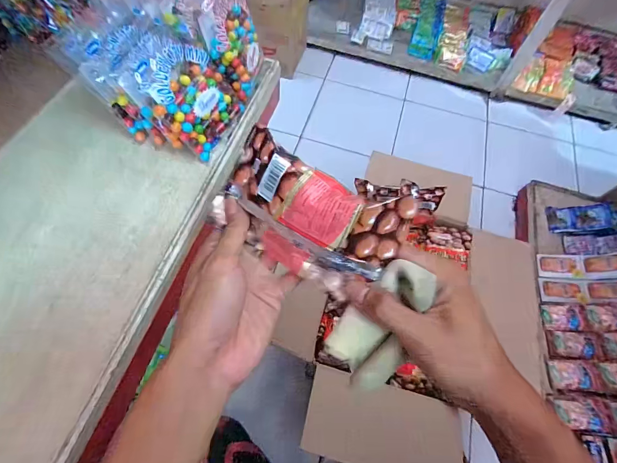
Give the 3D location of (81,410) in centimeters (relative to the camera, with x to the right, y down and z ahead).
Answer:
(-17.2, 13.5, 24.6)

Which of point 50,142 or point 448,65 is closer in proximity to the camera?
point 50,142

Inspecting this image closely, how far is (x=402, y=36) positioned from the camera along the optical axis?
3.995ft

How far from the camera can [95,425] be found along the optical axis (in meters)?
0.250

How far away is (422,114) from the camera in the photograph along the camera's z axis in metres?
1.126

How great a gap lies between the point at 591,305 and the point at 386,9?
47.00 inches

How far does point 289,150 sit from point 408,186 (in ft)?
1.530

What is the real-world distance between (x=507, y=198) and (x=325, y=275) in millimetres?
978

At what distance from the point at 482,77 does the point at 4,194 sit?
1.360 meters

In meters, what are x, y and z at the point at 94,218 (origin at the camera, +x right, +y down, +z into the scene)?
(-0.216, -0.014, 0.330)

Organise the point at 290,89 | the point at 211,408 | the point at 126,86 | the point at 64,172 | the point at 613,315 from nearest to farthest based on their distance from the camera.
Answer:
the point at 211,408 < the point at 126,86 < the point at 64,172 < the point at 613,315 < the point at 290,89

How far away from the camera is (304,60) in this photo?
3.841 ft

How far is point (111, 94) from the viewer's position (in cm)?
32.4

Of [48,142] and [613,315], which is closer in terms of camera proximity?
[48,142]

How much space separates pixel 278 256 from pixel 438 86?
116.5 cm

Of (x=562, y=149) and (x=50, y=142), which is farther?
(x=562, y=149)

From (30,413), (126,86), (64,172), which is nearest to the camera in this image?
(30,413)

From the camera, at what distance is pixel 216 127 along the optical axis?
36.6 centimetres

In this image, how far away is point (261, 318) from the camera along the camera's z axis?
0.819 feet

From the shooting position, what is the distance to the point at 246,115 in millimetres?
394

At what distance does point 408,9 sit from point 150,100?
51.25 inches

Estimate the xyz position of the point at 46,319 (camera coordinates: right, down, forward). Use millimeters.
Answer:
(-224, 75, 280)

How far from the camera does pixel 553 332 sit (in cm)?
72.5
